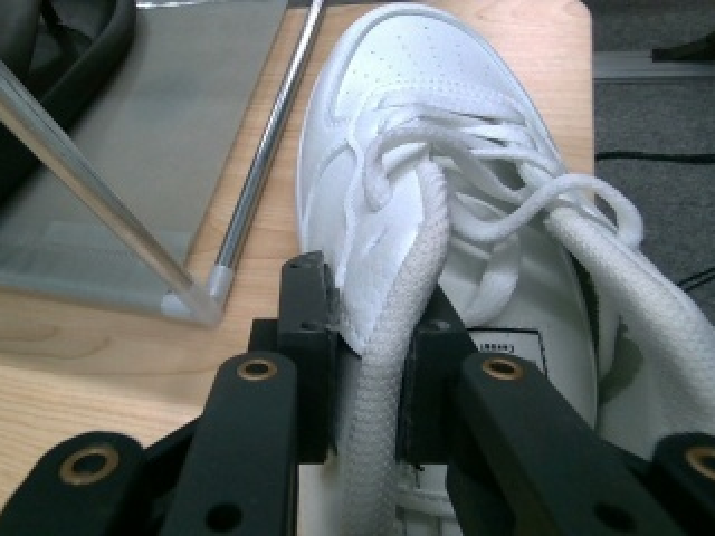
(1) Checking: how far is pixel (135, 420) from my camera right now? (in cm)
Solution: approximately 21 cm
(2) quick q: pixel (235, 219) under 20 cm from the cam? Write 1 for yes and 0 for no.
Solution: 0
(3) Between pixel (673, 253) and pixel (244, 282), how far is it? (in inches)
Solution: approximately 35 in
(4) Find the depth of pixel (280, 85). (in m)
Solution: approximately 0.29 m
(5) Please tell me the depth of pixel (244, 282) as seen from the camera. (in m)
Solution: approximately 0.24 m
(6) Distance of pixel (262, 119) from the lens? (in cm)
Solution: approximately 28 cm
